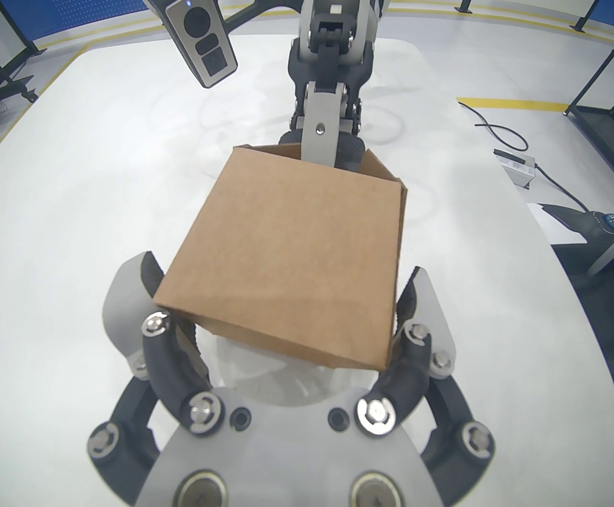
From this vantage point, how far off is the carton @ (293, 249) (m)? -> 0.089 m
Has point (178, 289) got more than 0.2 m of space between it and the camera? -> No
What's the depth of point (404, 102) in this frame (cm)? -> 28.3 cm
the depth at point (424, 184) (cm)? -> 21.6 cm
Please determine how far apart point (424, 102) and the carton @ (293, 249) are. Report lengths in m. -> 0.326 m
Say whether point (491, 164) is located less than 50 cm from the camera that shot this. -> Yes
